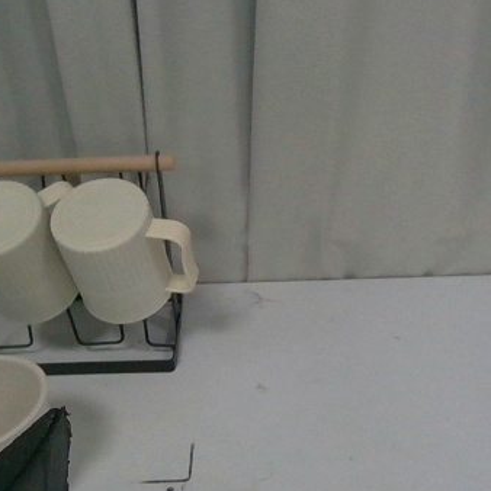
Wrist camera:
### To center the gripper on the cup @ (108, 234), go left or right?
Left.

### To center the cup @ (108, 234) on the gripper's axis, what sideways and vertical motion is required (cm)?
Left: 10.2 cm / down: 11.3 cm.

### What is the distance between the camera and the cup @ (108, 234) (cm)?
42.4 cm.

